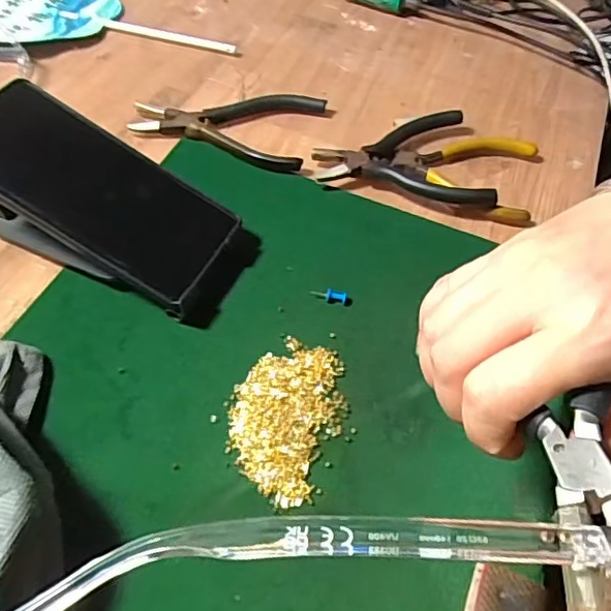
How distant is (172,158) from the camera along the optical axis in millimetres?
420

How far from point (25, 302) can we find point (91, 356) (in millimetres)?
57

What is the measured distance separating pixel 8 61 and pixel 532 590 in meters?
0.522

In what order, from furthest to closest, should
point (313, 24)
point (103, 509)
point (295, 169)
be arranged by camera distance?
point (313, 24), point (295, 169), point (103, 509)

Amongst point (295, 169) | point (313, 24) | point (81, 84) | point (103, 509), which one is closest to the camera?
point (103, 509)

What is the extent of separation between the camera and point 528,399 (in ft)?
0.556

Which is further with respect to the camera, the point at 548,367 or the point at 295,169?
the point at 295,169

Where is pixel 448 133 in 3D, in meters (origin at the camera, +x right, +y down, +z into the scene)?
(0.114, -0.137, 0.440)

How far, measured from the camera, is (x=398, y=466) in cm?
30.7

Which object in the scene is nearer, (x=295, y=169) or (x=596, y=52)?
(x=295, y=169)

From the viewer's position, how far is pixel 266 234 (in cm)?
38.7

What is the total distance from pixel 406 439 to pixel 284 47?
364 millimetres

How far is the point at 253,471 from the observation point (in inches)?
12.00

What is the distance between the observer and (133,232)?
0.348m

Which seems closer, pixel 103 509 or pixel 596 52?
pixel 103 509

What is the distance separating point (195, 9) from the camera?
0.528 meters

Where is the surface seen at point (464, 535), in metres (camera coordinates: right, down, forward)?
(0.037, 0.052, 0.136)

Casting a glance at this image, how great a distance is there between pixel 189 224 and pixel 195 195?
0.070ft

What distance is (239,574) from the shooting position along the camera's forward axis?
284 millimetres

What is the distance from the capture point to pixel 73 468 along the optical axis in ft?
1.013

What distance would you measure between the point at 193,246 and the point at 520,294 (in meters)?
0.222

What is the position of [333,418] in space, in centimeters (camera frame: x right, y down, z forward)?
(1.6, 6.0, 32.1)

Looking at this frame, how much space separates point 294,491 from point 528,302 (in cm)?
17.1
